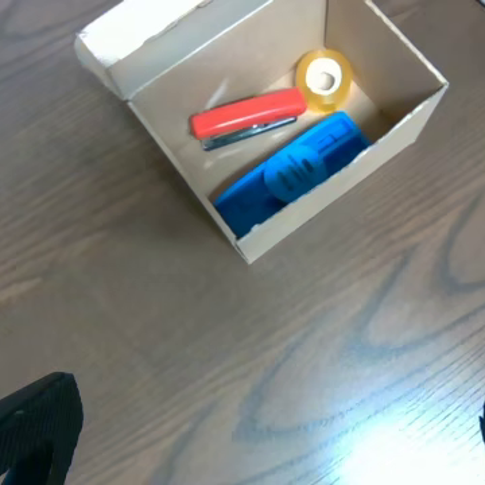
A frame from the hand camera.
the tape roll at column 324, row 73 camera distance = 40.5 centimeters
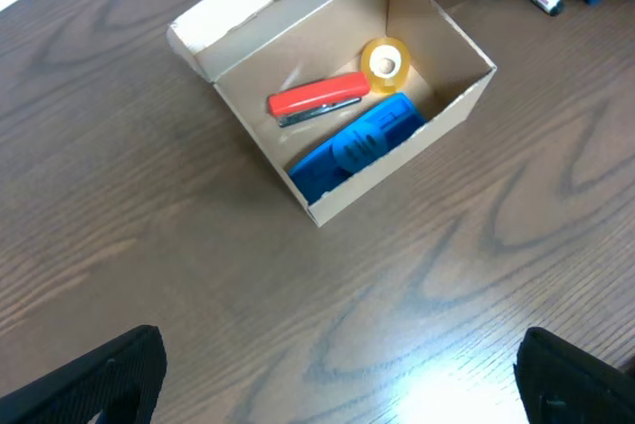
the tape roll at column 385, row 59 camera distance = 40.1 centimeters
